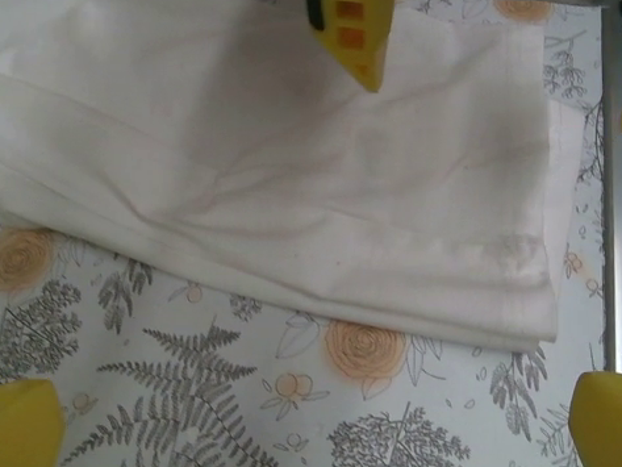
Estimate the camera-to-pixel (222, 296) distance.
about 26.7cm
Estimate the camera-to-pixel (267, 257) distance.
about 27.4cm
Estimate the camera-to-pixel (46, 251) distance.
about 28.2cm
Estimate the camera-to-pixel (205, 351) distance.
about 25.5cm
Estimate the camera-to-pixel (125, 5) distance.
about 35.6cm
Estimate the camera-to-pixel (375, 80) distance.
about 20.4cm
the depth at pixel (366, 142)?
about 30.3cm
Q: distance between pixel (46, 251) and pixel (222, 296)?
about 10.5cm
